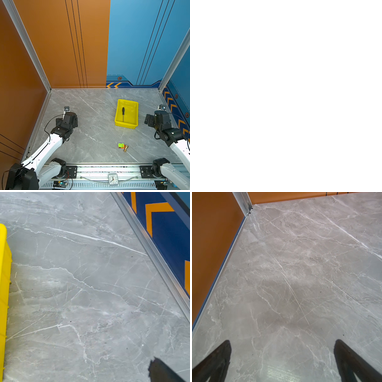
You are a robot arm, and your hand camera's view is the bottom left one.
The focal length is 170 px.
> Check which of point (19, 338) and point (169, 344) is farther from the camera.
point (169, 344)
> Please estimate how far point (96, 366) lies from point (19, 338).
0.130 m
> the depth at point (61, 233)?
0.361 m
